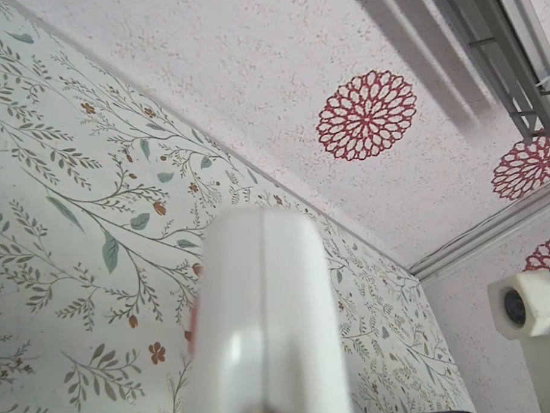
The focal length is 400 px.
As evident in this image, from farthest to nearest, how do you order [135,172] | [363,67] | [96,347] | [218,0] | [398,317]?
[398,317], [363,67], [218,0], [135,172], [96,347]

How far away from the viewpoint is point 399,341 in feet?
2.287

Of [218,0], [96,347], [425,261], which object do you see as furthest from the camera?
[425,261]

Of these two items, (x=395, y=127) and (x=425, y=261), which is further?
(x=425, y=261)

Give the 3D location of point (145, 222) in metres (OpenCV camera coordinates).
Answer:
(-0.131, 0.015, 0.405)

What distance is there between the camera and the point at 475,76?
0.663 m

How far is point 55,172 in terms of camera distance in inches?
14.02

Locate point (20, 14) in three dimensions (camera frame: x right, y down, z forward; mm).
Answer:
(-278, -196, 436)

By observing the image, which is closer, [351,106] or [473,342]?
[351,106]

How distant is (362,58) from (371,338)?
1.318 feet

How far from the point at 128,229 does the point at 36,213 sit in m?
0.082

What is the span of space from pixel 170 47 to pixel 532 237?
0.824m

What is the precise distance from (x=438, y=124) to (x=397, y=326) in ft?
1.138

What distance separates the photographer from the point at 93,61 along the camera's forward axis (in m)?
0.487

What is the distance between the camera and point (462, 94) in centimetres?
68.5

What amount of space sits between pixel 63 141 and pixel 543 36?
0.646m

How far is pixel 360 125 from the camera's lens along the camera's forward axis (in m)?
0.692

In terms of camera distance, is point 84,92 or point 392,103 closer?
point 84,92

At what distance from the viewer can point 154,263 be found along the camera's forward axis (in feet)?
1.262

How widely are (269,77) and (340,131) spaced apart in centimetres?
16.4

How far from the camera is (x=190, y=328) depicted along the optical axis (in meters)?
0.371

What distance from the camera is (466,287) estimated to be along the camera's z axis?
937 mm

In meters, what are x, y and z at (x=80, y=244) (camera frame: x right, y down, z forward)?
(-0.163, 0.030, 0.336)
